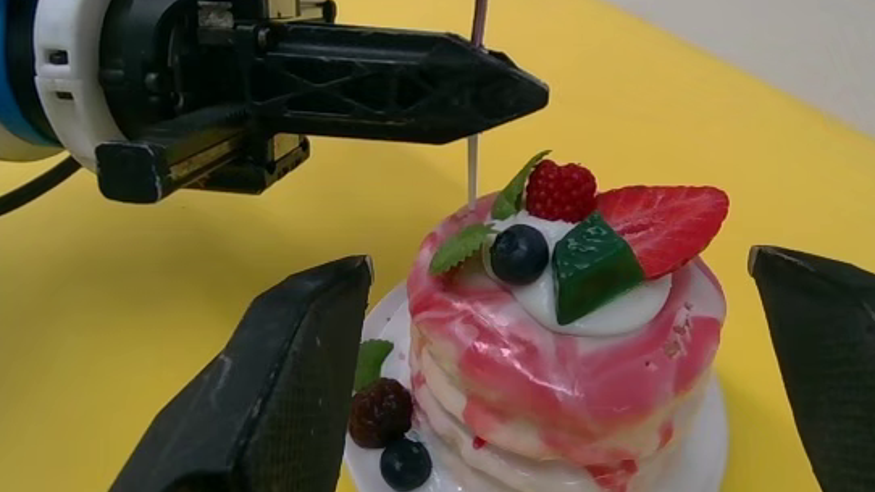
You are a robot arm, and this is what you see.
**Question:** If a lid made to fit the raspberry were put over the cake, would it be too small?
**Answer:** Yes

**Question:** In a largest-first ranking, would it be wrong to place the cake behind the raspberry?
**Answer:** Yes

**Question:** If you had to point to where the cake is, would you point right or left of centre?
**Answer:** Right

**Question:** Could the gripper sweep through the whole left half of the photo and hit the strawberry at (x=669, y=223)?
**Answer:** No

